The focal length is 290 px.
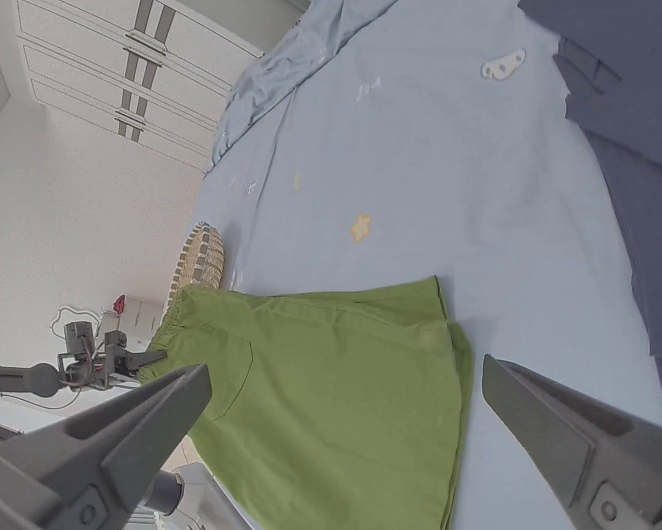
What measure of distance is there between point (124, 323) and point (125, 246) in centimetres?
91.4

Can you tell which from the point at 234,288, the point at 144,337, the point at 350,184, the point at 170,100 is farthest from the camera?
the point at 144,337

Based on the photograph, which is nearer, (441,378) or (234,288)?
(441,378)

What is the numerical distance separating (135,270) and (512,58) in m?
3.25

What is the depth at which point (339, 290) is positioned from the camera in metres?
0.34

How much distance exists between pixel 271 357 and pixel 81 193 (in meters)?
2.88

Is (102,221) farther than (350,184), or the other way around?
(102,221)

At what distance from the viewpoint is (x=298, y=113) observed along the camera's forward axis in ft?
2.00

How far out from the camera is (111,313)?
274.3 centimetres

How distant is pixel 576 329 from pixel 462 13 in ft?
1.29

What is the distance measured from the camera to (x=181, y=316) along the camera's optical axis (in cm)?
48.8

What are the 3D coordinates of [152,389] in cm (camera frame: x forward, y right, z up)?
(7.5, -5.1, -3.7)

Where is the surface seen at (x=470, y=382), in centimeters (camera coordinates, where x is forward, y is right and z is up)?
(19.8, 10.0, -8.8)

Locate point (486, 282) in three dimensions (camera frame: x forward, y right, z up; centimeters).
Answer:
(20.9, 11.8, -1.5)

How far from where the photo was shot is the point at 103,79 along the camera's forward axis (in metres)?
1.34

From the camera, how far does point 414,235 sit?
0.906 feet

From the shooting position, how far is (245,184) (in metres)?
0.74

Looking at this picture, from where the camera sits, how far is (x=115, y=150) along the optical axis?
2057 millimetres

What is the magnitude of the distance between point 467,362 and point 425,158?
202 mm

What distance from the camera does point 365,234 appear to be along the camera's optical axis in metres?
0.33

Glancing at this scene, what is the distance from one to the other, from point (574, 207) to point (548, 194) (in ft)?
0.07

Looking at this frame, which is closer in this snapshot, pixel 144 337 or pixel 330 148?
pixel 330 148

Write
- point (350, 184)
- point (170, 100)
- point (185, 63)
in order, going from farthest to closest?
1. point (170, 100)
2. point (185, 63)
3. point (350, 184)
